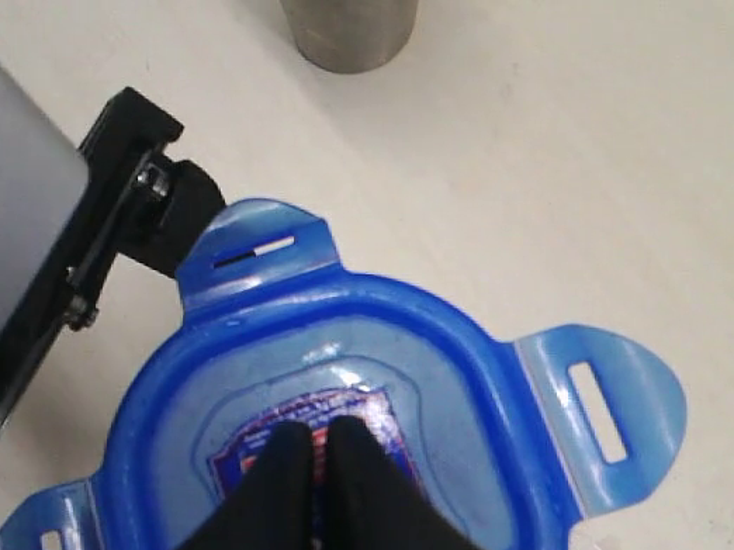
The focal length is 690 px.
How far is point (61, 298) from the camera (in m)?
0.13
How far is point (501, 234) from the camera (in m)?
0.31
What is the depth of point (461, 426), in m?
0.12
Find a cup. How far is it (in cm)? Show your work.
Pixel: (349, 30)
Endpoints: (293, 37), (409, 37)
Size in pixels = 409 − 293 = 116 px
Real size ≈ 5.4 cm
Depth = focal length × real size ÷ size in pixels = 690 × 5.4 ÷ 116 = 32.1 cm
